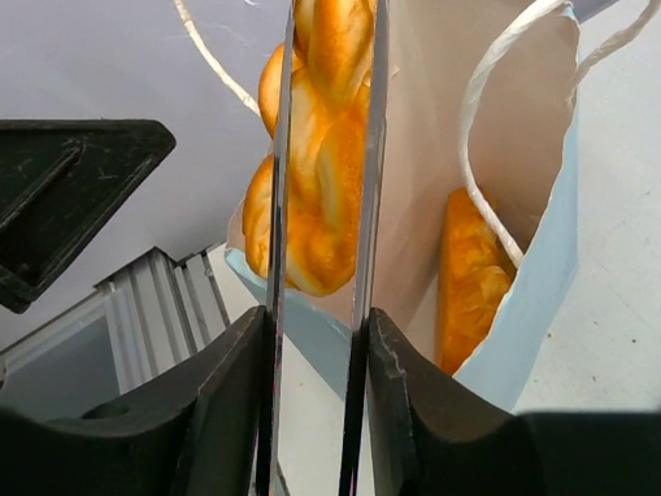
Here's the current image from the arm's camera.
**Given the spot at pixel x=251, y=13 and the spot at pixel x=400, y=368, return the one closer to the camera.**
the spot at pixel x=400, y=368

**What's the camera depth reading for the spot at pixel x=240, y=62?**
51.7 centimeters

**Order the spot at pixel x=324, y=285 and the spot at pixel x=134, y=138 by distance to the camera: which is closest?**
the spot at pixel x=324, y=285

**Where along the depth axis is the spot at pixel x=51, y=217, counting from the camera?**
18.4 centimeters

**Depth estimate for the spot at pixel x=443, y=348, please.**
27.0 centimeters

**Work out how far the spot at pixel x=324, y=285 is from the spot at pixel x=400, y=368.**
7.0 centimeters

